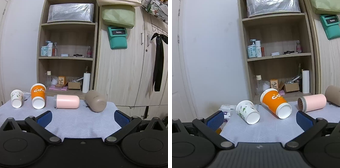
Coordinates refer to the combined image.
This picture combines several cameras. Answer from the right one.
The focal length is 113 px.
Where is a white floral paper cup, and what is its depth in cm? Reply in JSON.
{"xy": [247, 113], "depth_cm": 37.1}
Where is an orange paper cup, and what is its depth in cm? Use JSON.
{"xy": [275, 105], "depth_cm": 40.1}
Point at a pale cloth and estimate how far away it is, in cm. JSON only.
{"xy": [265, 131], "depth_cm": 33.7}
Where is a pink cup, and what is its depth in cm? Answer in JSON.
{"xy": [312, 104], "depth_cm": 39.2}
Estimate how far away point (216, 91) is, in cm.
127.7
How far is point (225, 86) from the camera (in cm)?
124.9
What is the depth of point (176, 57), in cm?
103.5
